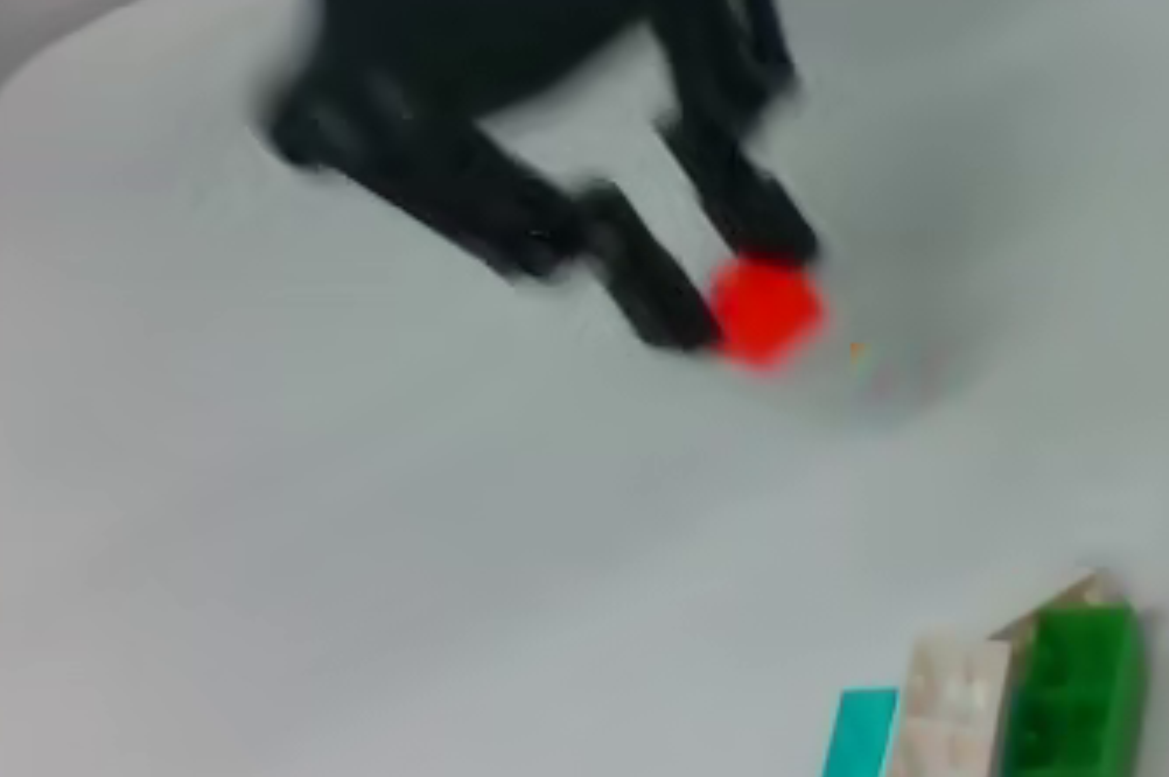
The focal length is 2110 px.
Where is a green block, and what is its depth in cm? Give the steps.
Position in the image: (1076, 715)
Opposite edges: (1017, 698), (1142, 715)
Size in pixels = sqrt((1142 - 1017)**2 + (715 - 698)**2) = 126 px
Physical size ~ 1.9 cm
Distance = focal length * physical size / size in pixels = 2110 * 1.9 / 126 = 31.8 cm
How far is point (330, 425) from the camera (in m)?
0.490
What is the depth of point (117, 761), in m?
0.439
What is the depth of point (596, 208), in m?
0.363
